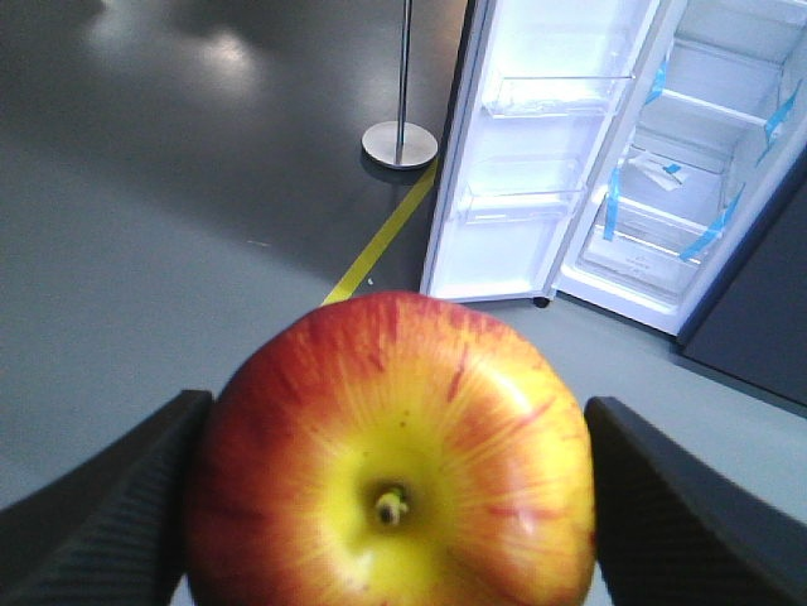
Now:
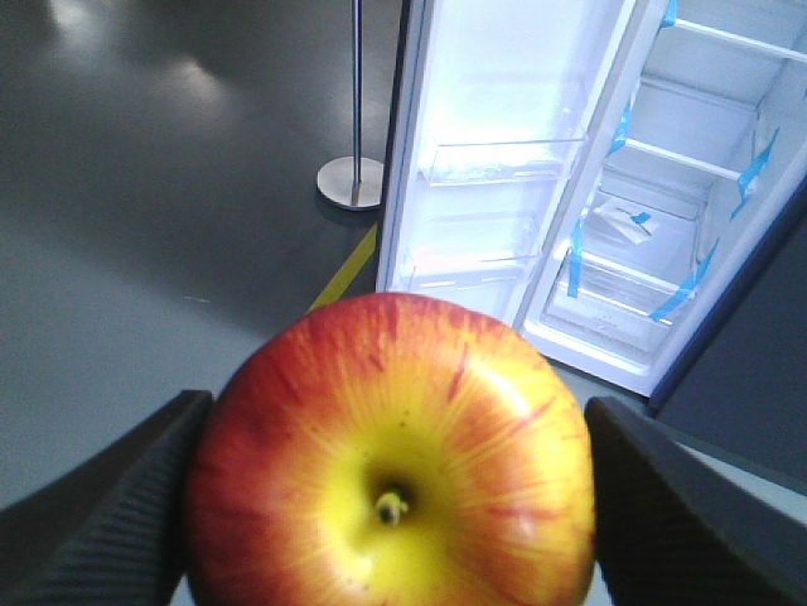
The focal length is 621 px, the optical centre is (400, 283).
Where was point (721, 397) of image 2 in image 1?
[745, 328]
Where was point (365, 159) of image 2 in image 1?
[408, 124]
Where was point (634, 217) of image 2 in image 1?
[666, 168]
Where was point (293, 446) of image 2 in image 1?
moved
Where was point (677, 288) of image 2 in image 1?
[706, 229]
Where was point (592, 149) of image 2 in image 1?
[634, 92]
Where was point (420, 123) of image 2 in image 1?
[487, 60]
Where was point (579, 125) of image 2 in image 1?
[625, 65]
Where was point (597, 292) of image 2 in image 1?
[631, 234]
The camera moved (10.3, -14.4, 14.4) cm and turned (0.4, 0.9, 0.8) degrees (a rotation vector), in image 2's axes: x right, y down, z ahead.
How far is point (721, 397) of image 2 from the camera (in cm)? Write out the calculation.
Match in image 1: (745, 328)
Lens distortion: small
With the camera's turn undone = (745, 328) rotated by (-0.4, -0.9, -0.8) degrees = (733, 327)
Disparity in y = 327 - 397 = -70 px
Pixels from centre = 327 - 283 = 44 px
Depth = (focal length * move down - pixels from centre * move ahead) / disparity = (621 * (-14.4) - 44 * 14.4) / (-70) = (-8942.4 - 633.6) / (-70) = -9576 / (-70) = 136.8 cm
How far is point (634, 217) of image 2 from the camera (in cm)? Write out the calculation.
Match in image 1: (666, 168)
Lens distortion: small
With the camera's turn undone = (666, 168) rotated by (-0.4, -0.9, -0.8) degrees = (653, 170)
Disparity in y = 170 - 217 = -47 px
Pixels from centre = 170 - 283 = -113 px
Depth = (focal length * move down - pixels from centre * move ahead) / disparity = (621 * (-14.4) - (-113) * 14.4) / (-47) = (-8942.4 - (-1627.2)) / (-47) = -7315.2 / (-47) = 155.6 cm
